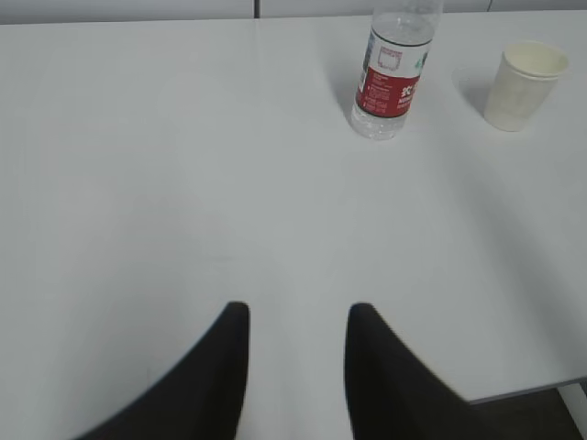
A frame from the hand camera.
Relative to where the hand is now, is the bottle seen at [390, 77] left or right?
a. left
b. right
b. right
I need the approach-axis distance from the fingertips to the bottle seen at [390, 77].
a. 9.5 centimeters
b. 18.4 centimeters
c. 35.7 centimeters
c. 35.7 centimeters
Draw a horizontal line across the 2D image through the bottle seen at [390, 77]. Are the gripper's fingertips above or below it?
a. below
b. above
a. below
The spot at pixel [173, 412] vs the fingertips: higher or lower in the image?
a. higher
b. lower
b. lower
